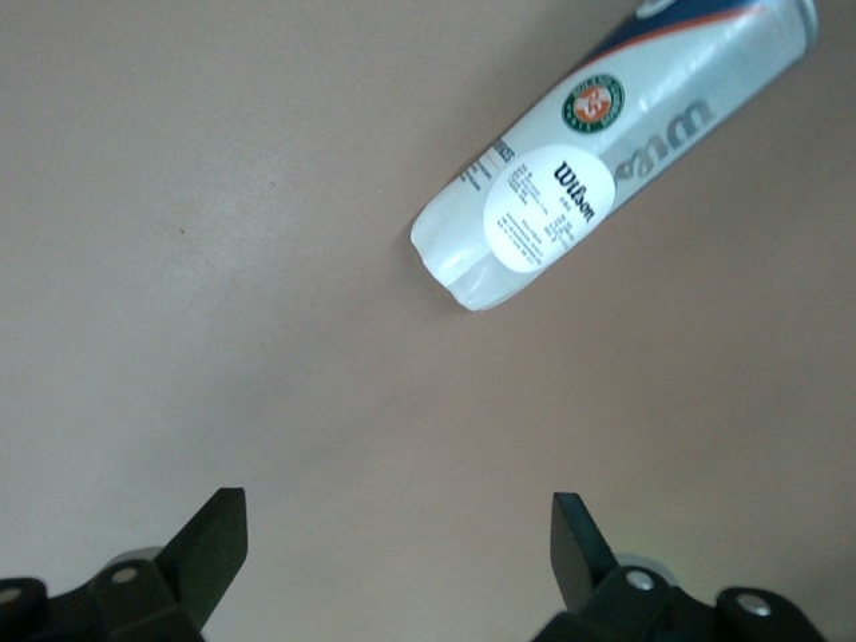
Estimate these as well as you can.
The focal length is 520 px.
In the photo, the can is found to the right of the gripper.
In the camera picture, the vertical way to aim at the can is up.
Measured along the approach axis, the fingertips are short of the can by 0.107 m.
